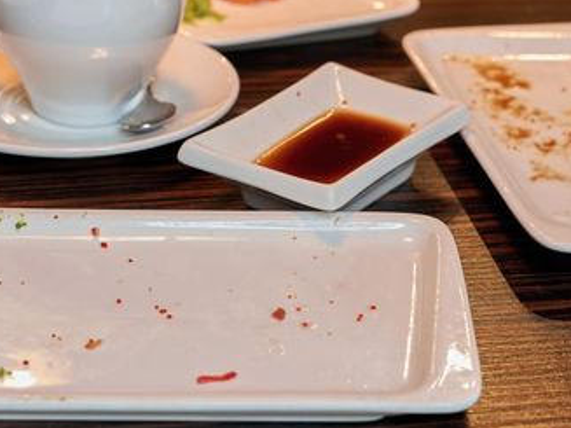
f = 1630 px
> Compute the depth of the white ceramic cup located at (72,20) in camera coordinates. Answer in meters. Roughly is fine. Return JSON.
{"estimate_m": 0.69}
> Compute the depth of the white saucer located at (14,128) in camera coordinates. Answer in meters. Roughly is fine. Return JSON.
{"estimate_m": 0.73}
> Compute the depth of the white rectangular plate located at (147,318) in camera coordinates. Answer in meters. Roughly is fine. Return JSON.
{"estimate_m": 0.61}
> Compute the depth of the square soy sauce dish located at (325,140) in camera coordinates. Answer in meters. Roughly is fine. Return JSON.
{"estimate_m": 0.71}
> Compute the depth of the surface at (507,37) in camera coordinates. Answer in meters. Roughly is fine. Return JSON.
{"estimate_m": 0.82}
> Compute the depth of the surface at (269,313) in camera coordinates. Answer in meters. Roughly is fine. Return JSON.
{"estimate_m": 0.61}
